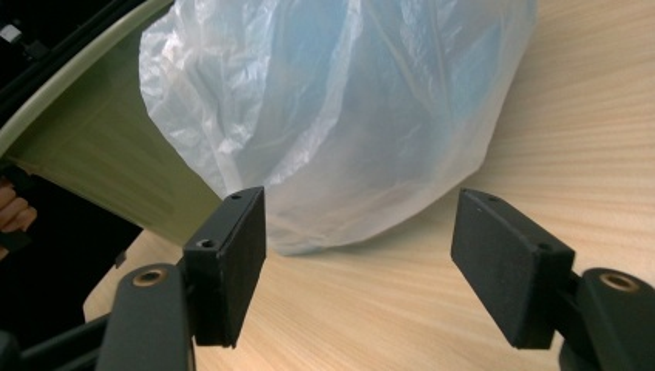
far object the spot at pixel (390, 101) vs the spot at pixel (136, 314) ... The spot at pixel (390, 101).
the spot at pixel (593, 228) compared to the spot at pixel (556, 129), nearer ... The spot at pixel (593, 228).
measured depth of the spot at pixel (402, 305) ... 18.4 centimetres.
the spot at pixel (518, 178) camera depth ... 19.0 centimetres.
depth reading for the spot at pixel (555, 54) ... 23.5 centimetres.
